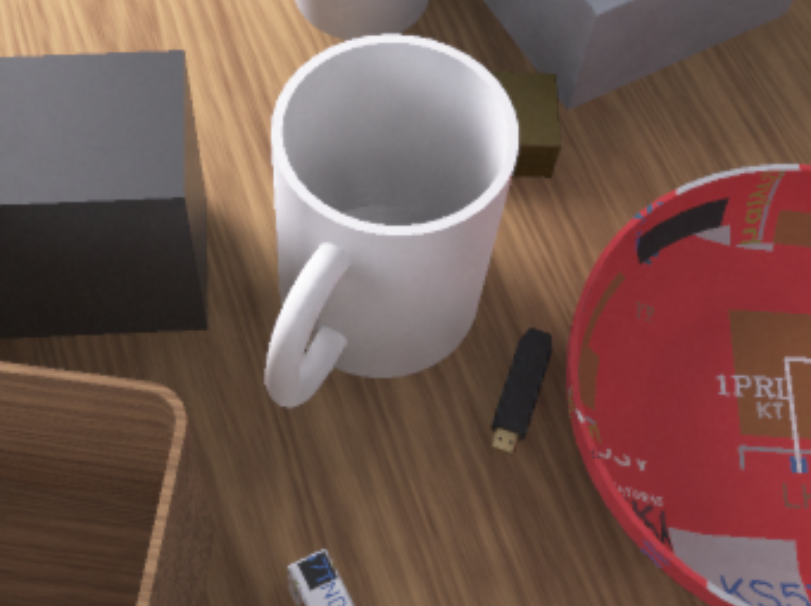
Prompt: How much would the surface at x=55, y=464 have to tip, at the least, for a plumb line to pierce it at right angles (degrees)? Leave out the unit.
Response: 90

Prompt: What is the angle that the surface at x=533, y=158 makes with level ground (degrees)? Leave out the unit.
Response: 89

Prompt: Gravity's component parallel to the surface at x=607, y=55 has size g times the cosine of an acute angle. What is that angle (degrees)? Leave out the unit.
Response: 0

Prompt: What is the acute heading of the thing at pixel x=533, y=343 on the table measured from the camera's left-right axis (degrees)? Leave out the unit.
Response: 72

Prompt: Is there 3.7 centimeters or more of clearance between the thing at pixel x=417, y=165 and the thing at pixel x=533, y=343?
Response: no

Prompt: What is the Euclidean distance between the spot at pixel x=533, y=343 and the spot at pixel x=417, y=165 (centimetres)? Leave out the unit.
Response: 7.2

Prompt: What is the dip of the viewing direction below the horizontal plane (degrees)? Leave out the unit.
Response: 61

